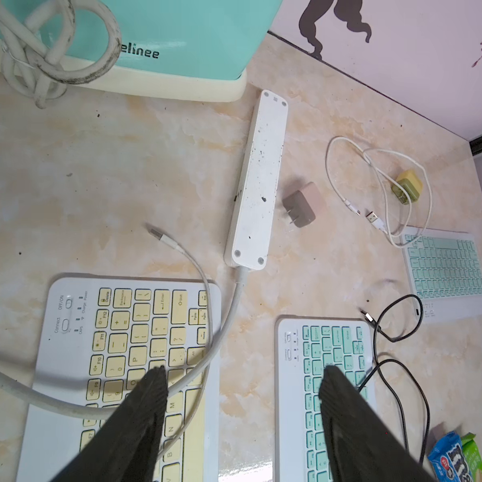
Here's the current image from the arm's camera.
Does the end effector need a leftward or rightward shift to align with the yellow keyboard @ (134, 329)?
Left.
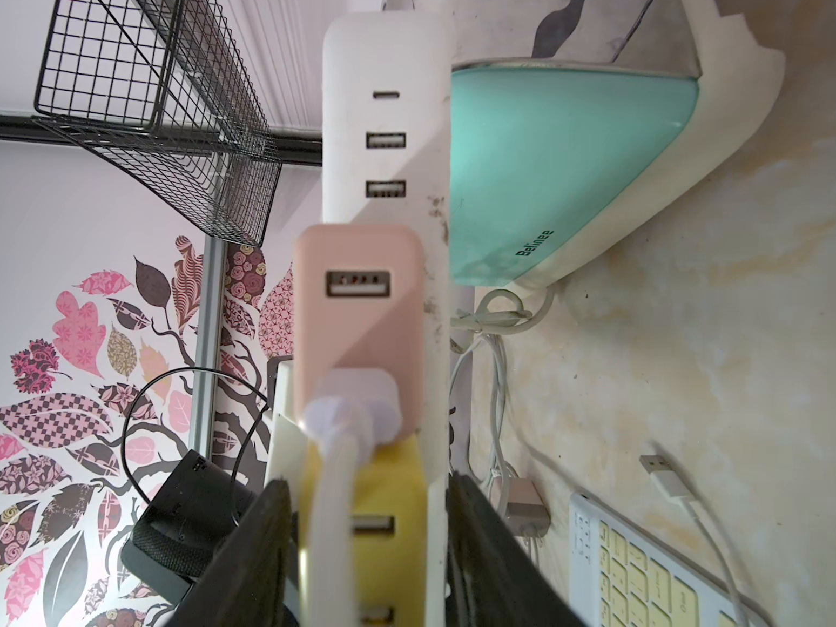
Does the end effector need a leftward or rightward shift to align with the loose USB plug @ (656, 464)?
Right.
